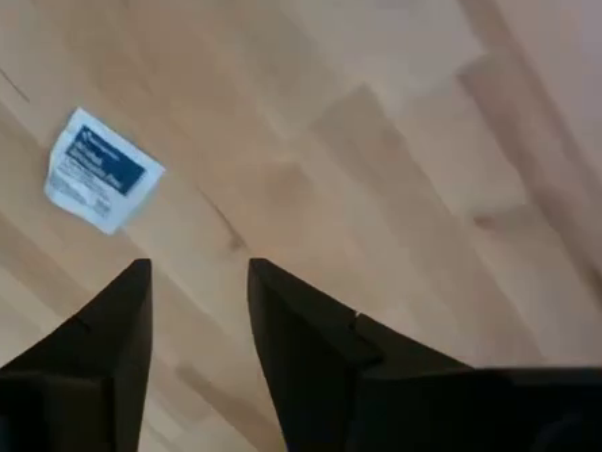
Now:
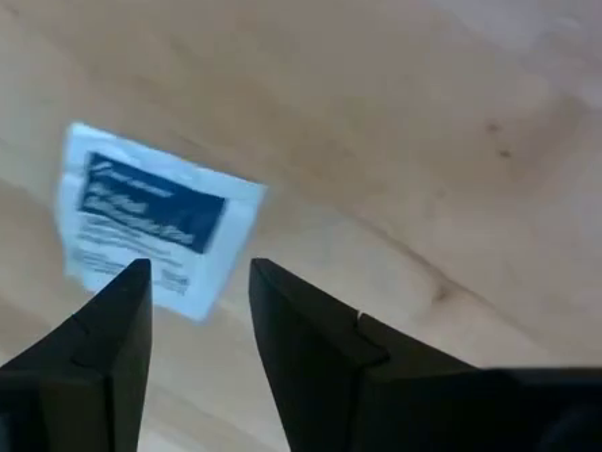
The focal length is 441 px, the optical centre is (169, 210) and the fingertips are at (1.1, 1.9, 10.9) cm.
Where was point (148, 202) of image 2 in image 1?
[104, 159]
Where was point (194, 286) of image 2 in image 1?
[112, 214]
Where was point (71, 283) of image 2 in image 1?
[40, 197]
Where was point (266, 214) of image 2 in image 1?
[162, 183]
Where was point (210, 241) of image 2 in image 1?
[130, 190]
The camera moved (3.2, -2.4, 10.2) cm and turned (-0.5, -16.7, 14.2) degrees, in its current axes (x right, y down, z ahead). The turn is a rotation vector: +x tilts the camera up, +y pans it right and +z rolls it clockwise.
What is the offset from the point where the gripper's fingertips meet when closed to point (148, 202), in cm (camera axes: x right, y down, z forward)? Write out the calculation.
Match in image 1: (104, 159)
Lens distortion: small
Without the rotation = (104, 159) rotated by (0.5, 16.7, -14.2) degrees = (221, 157)
Parallax in x = 221 − 148 = 73 px
Pixels from centre = 221 − 169 = 52 px
Depth = (focal length × move right − pixels from centre × move ahead) / parallax = (441 × 3.2 − 52 × 10.2) / 73 = (1411.2 − 530.4) / 73 = 880.8 / 73 = 12.1 cm
Right of the camera = (x − centre x) × depth / focal length = (148 − 169) × 12.1 / 441 = -0.6 cm
Down from the camera = (y − centre y) × depth / focal length = (202 − 210) × 12.1 / 441 = -0.2 cm
Offset = (right, down, depth) − fingertips = (-0.6, -0.2, 12.1) − (1.1, 1.9, 10.9) = (-1.7, -2.1, 1.2) cm
Is that point where the fingertips would close? no
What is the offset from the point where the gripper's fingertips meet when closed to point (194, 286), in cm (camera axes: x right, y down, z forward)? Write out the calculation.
Match in image 1: (112, 214)
Lens distortion: small
Without the rotation = (112, 214) rotated by (0.5, 16.7, -14.2) degrees = (242, 208)
Parallax in y = 208 − 286 = -78 px
Pixels from centre = 208 − 210 = -2 px
Depth = (focal length × move down − pixels from centre × move ahead) / parallax = (441 × (-2.4) − (-2) × 10.2) / (-78) = (-1058.4 − (-20.4)) / (-78) = -1038 / (-78) = 13.3 cm
Right of the camera = (x − centre x) × depth / focal length = (194 − 169) × 13.3 / 441 = 0.8 cm
Down from the camera = (y − centre y) × depth / focal length = (286 − 210) × 13.3 / 441 = 2.3 cm
Offset = (right, down, depth) − fingertips = (0.8, 2.3, 13.3) − (1.1, 1.9, 10.9) = (-0.3, 0.4, 2.4) cm
Is that point where the fingertips would close? no
